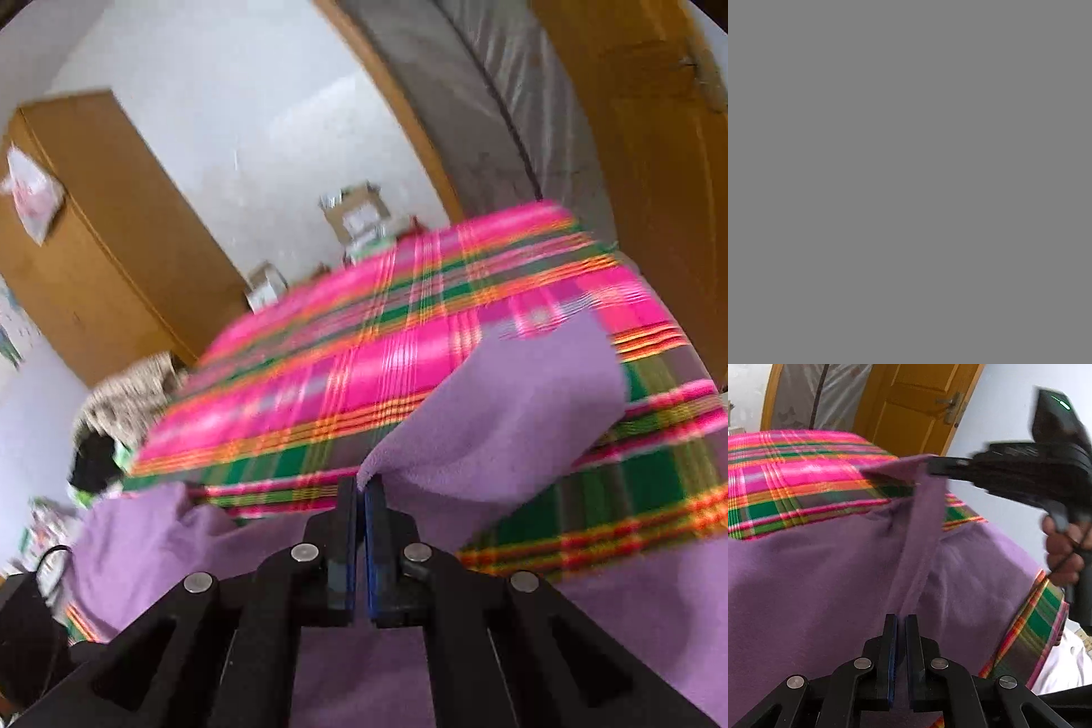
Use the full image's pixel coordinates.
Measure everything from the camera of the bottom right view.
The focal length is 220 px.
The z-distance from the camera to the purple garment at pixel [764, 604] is 12 centimeters.
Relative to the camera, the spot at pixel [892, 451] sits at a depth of 133 centimeters.
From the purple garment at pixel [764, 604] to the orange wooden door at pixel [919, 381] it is 140 centimeters.
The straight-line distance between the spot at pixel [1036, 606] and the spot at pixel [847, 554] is 23 centimeters.
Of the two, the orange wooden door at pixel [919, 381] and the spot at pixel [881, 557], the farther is the orange wooden door at pixel [919, 381].
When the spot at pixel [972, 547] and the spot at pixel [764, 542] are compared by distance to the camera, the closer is the spot at pixel [764, 542].
